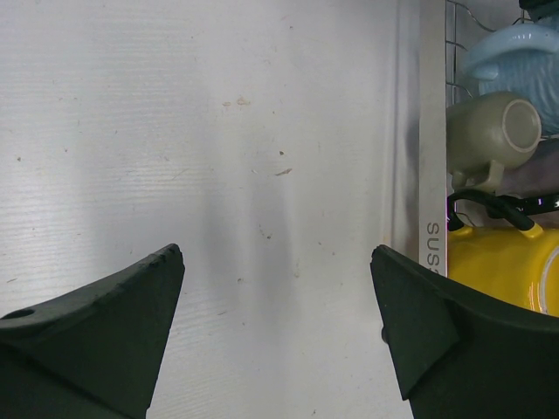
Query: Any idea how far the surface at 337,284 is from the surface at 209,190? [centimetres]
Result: 14.1 centimetres
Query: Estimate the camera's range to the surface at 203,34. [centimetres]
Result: 27.0 centimetres
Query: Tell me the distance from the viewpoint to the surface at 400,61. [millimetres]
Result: 329 millimetres
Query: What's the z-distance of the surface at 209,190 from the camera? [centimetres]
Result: 27.2 centimetres
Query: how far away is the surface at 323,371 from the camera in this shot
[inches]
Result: 12.0 inches
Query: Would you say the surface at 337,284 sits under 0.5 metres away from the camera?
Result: Yes
